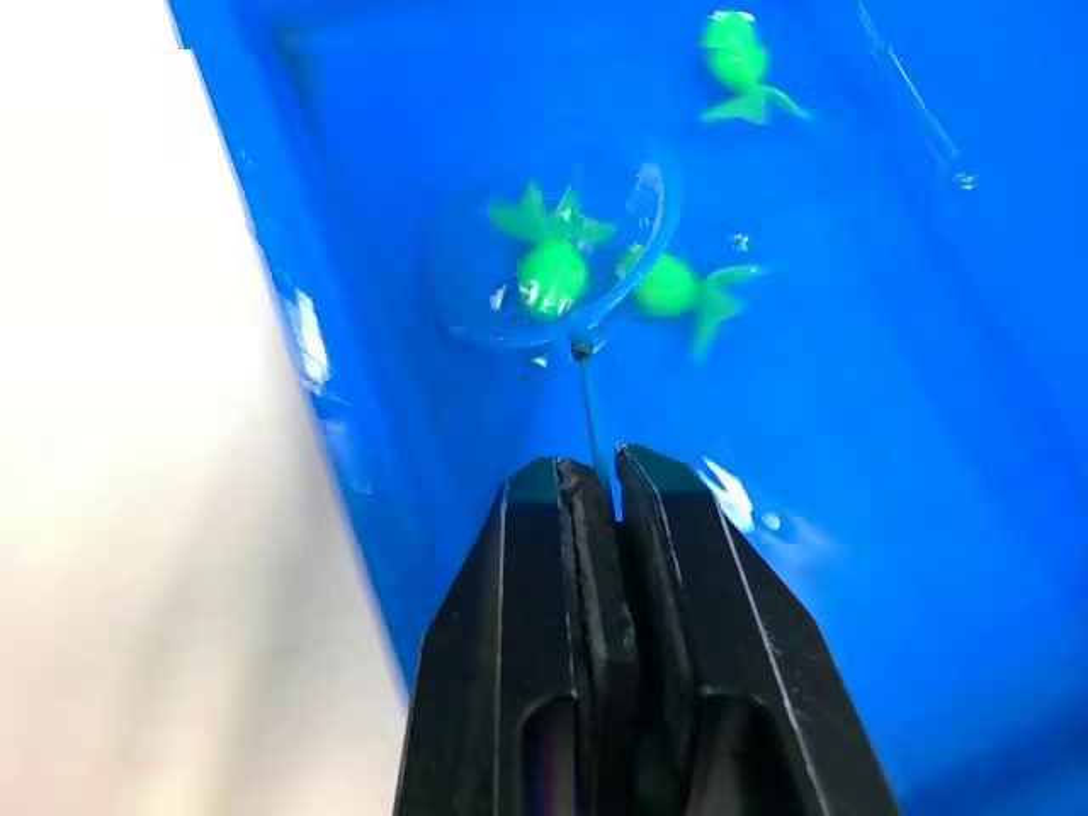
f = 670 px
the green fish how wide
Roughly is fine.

2 centimeters

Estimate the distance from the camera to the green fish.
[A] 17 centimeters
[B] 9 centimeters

[A]

